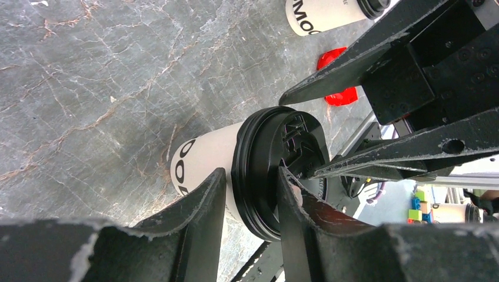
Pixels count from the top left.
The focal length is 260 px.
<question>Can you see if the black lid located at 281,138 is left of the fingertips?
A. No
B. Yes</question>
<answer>A</answer>
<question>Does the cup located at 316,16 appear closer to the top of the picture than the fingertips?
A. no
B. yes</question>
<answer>B</answer>
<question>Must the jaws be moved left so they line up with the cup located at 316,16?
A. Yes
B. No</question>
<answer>B</answer>
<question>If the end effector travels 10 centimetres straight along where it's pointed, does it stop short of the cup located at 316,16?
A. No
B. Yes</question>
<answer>B</answer>
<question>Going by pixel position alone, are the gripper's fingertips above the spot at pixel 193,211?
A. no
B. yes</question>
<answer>B</answer>
